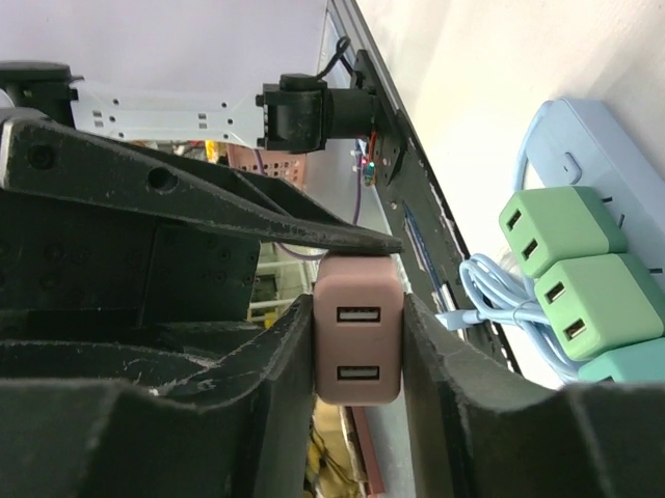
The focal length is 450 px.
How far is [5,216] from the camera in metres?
0.142

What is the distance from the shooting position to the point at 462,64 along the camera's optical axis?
377 millimetres

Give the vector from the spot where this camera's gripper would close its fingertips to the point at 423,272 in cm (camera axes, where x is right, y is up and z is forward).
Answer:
(9.0, -0.8, 33.0)

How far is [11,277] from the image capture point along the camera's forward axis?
14.6 cm

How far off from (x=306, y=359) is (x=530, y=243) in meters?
0.131

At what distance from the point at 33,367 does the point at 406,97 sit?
1.449 ft

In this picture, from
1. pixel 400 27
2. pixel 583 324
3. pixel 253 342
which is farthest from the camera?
pixel 400 27

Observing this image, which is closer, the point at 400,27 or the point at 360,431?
the point at 400,27

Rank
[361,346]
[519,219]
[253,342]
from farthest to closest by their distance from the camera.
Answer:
1. [519,219]
2. [361,346]
3. [253,342]

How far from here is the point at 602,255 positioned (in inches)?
7.46

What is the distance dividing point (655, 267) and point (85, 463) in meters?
0.223

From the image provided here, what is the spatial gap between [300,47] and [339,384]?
2.636 ft

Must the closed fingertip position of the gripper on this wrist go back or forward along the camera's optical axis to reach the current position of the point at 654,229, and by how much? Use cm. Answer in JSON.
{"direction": "forward", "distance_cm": 4.0}

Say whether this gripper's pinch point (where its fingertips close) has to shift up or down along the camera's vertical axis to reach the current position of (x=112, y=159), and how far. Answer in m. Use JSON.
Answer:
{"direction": "up", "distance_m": 0.045}

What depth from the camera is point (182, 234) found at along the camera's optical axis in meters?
0.181

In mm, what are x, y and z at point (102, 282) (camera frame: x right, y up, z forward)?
(-81, -12, 164)

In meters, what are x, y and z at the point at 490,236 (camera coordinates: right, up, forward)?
(0.130, 0.011, 0.358)

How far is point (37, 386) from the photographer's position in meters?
0.037

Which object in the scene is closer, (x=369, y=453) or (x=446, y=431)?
(x=446, y=431)

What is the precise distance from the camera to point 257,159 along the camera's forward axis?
957 mm

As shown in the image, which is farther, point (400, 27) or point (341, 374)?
point (400, 27)

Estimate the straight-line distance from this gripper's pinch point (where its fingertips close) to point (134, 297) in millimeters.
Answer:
85

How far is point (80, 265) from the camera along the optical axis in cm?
15.8

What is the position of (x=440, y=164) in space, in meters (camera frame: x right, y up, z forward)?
(0.105, 0.082, 0.431)

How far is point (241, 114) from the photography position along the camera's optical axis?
1.649 ft

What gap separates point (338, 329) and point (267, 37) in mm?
783

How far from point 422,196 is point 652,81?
0.267m
